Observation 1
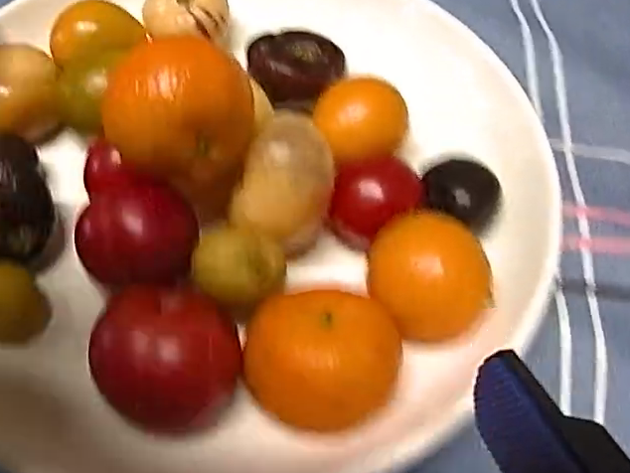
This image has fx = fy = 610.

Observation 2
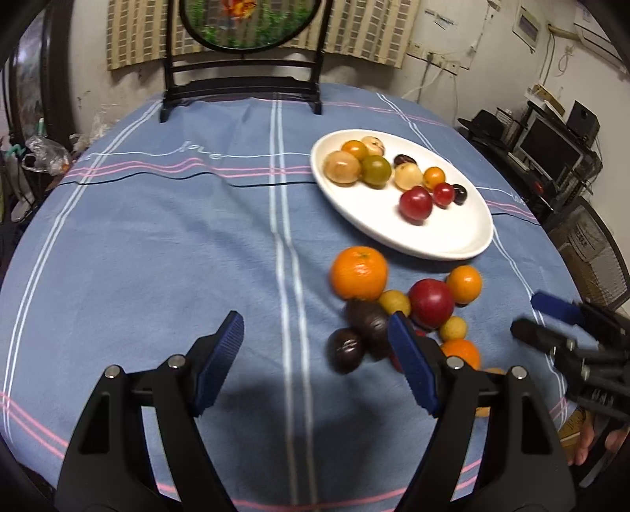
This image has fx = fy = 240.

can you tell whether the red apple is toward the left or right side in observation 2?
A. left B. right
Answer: B
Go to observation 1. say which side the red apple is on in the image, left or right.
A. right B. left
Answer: B
